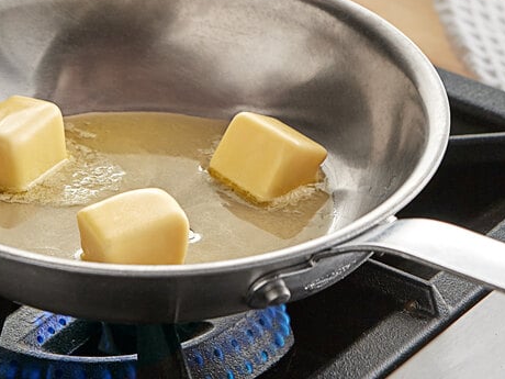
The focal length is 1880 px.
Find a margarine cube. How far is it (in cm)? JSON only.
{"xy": [265, 157], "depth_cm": 65.8}
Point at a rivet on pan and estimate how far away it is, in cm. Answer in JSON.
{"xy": [272, 293], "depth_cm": 56.1}
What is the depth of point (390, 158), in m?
0.65
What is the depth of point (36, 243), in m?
0.63
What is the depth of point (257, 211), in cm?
65.4
